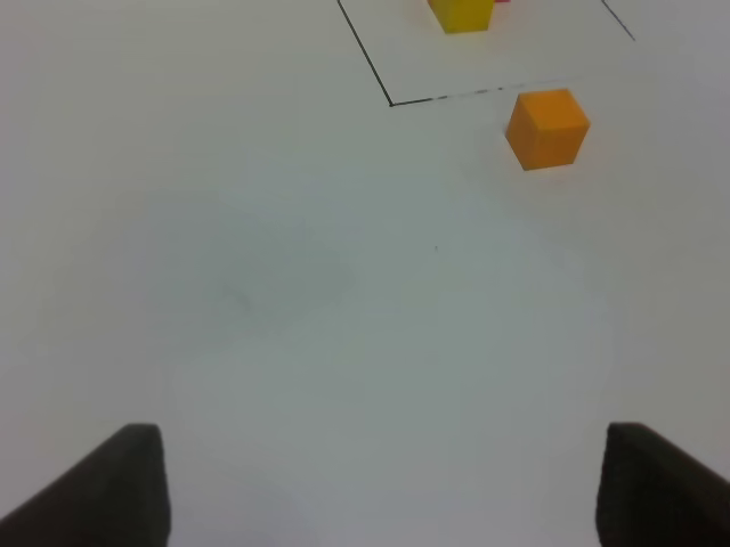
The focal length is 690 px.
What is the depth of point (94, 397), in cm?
38.0
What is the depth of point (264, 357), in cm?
40.0
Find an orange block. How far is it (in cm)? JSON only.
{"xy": [549, 124], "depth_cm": 47.7}
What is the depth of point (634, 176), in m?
0.505
